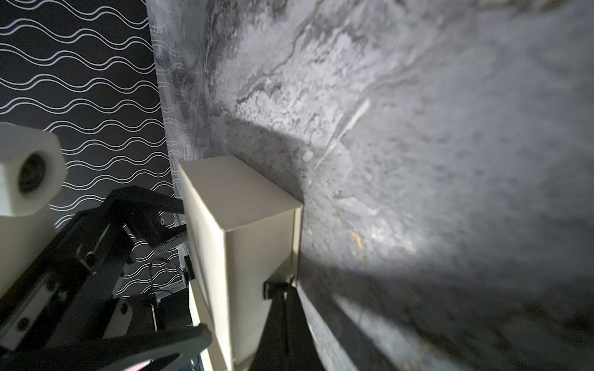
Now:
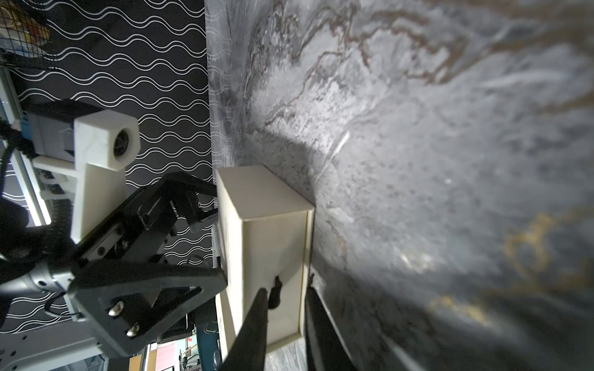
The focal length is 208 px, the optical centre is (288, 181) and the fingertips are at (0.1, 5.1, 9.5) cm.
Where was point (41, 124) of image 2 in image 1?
out of view
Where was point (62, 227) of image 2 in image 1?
out of view
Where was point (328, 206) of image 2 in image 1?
[336, 196]
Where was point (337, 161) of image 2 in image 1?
[349, 140]
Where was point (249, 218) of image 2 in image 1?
[232, 227]
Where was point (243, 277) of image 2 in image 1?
[227, 293]
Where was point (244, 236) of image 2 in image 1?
[227, 248]
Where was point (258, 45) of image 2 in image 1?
[221, 2]
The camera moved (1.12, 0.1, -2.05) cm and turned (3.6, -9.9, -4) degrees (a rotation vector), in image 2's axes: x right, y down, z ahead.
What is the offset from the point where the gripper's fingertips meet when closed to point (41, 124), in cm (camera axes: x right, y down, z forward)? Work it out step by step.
In image 1: out of view, so can't triangulate
Depth ≈ 12.6 cm
Right of the camera ≈ -15.0 cm
Down from the camera ≈ -3.2 cm
From the fingertips = (right, down, depth) - fingertips = (-15.0, -3.2, 12.6) - (0.1, 5.1, 9.5) = (-15.1, -8.3, 3.1) cm
Between the fingers? no
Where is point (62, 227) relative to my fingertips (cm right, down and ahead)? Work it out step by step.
In image 1: out of view, so can't triangulate
Depth ≈ 16.4 cm
Right of the camera ≈ -17.9 cm
Down from the camera ≈ 3.4 cm
From the fingertips = (right, down, depth) - fingertips = (-17.9, 3.4, 16.4) - (0.1, 5.1, 9.5) = (-18.0, -1.7, 6.9) cm
Between the fingers? no
